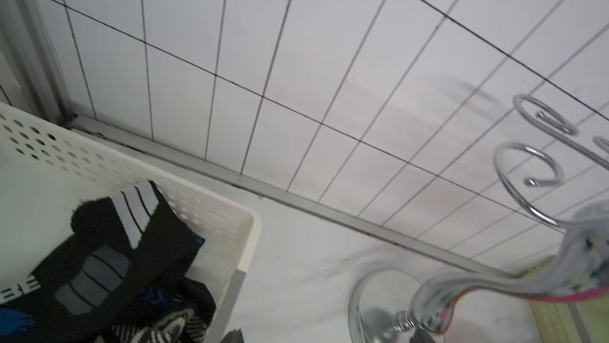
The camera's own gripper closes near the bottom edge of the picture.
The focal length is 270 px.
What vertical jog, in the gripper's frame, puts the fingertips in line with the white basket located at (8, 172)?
32 mm down.

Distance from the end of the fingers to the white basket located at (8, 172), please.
~398 mm.

